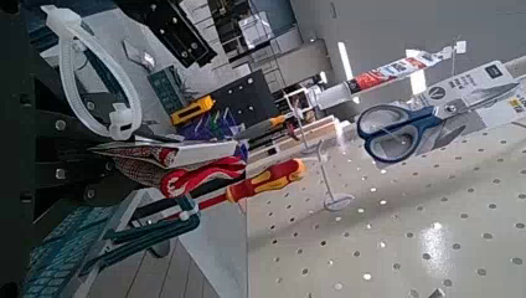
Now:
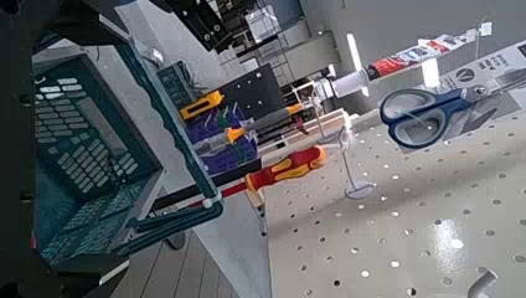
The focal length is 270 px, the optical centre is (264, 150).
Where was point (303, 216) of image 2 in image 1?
[282, 228]
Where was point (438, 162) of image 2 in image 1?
[413, 175]
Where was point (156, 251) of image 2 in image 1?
[139, 260]
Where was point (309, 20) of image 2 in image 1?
[301, 27]
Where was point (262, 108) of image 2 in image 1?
[253, 114]
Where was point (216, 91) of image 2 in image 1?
[207, 96]
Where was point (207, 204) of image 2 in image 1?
[184, 216]
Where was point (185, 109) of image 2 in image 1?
[176, 114]
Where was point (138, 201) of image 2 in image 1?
[117, 212]
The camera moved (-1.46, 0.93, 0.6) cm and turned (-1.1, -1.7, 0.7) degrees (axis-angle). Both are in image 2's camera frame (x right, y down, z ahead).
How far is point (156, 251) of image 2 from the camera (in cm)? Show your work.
Match in image 1: (139, 260)
Lens distortion: small
Corrected for the turn = (139, 260) rotated by (1.1, 1.7, -0.7) degrees = (151, 254)
Parallax in x = 151 − 156 = -5 px, too small to triangulate
Estimated depth ≈ 55.6 cm
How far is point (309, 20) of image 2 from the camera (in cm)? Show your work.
Match in image 1: (301, 27)
Lens distortion: small
Corrected for the turn = (301, 27) rotated by (1.1, 1.7, -0.7) degrees = (308, 20)
Parallax in x = 308 − 309 = -1 px, too small to triangulate
Estimated depth ≈ 578.6 cm
